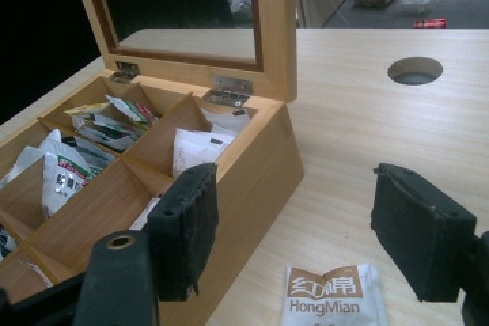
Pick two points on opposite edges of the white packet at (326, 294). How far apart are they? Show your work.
Actual size ≈ 5.1 cm
Edge pixels: (287, 294), (379, 294)
Size in pixels = 379 - 287 = 92 px
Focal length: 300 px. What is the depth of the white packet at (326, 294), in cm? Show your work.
Depth = focal length × actual size / size in pixels = 300 × 5.1 / 92 = 16.6 cm
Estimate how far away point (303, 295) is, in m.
0.164
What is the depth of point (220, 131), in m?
0.225
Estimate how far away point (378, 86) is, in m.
0.290
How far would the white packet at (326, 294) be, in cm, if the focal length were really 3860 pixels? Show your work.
Depth = focal length × actual size / size in pixels = 3860 × 5.1 / 92 = 214.0 cm
